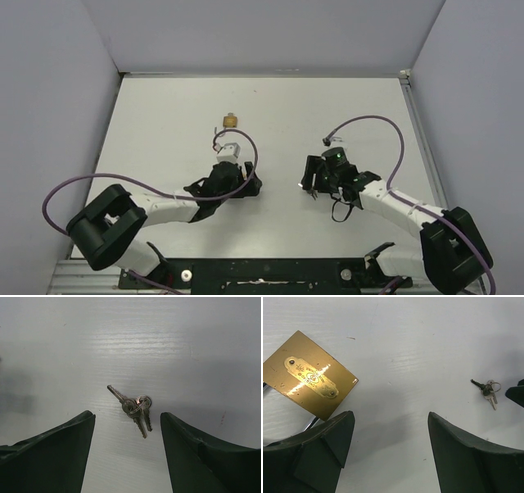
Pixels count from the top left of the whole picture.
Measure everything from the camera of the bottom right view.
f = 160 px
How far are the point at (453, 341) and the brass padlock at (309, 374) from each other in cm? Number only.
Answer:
19.3
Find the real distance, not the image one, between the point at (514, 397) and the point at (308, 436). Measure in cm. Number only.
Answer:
22.7
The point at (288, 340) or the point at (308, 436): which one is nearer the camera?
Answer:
point at (308, 436)
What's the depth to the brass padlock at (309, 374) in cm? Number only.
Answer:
13.5
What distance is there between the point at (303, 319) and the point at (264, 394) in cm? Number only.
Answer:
7.6
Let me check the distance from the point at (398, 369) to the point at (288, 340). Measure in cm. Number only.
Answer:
11.1
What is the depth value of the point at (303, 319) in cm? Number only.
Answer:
14.8
